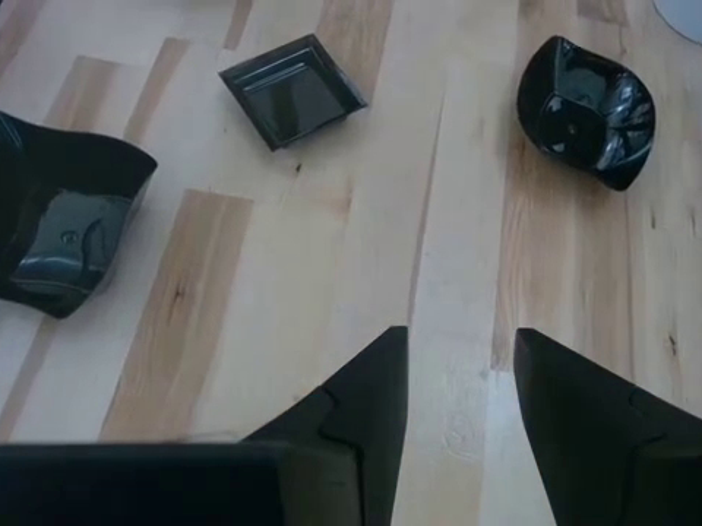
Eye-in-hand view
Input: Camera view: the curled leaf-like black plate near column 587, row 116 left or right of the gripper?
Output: right
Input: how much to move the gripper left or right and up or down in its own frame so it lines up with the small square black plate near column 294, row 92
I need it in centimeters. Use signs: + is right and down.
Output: (-8.4, -5.5)
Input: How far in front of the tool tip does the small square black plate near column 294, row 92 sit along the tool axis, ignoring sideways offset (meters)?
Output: 0.203
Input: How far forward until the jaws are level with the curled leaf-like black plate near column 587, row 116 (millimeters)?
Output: 204
